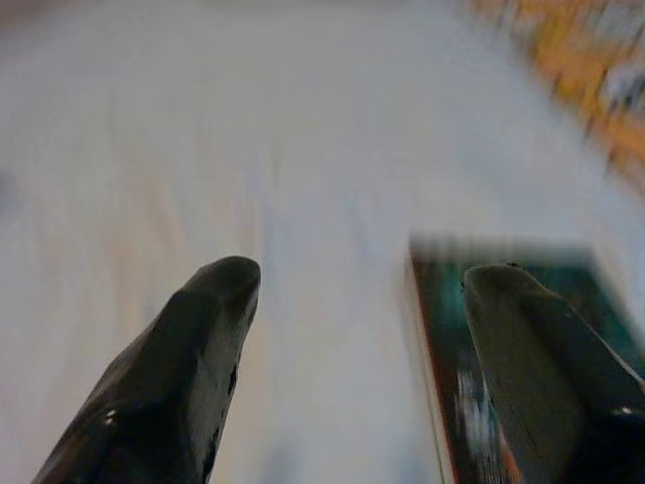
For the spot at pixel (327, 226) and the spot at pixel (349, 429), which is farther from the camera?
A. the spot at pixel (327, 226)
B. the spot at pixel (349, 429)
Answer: A
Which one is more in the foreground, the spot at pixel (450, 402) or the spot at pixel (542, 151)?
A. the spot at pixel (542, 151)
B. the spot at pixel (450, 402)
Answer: B
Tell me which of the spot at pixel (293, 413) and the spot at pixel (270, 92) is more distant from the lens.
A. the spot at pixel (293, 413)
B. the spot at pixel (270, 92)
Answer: B
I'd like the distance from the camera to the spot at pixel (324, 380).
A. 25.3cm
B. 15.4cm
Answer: A
